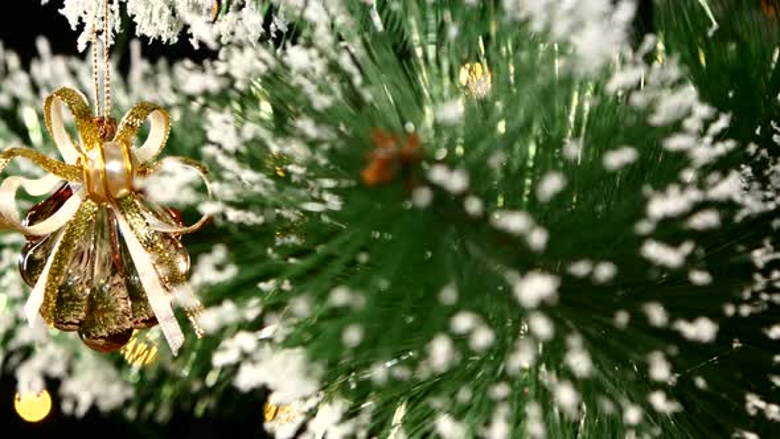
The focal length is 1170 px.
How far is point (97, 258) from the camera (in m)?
0.259
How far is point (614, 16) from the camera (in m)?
0.217
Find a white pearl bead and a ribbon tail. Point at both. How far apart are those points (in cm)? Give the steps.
White pearl bead: pixel (109, 172), depth: about 24.7 cm
Ribbon tail: pixel (152, 286), depth: about 25.8 cm
Gap in the image plane: about 2.6 cm
Depth gap = 25.8 - 24.7 = 1.1 cm
Total distance = sqrt(gap in the image plane^2 + depth gap^2) = sqrt(2.6^2 + 1.1^2) = 2.8 cm
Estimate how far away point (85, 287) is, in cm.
25.8
